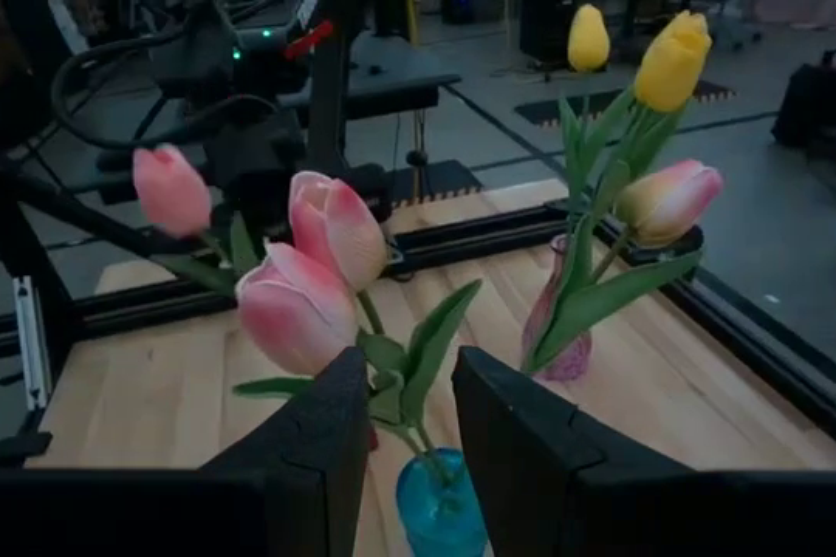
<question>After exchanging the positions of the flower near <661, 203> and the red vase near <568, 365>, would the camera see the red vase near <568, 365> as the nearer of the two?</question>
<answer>yes</answer>
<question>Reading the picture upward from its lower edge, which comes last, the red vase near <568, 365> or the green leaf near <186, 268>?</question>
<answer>the green leaf</answer>
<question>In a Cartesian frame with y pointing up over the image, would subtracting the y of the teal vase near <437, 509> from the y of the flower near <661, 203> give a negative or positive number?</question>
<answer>positive</answer>
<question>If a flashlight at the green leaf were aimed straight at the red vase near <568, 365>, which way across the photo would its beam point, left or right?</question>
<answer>right</answer>
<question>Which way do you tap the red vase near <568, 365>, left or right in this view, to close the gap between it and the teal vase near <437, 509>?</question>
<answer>left</answer>
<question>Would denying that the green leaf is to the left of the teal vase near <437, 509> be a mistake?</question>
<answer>yes</answer>
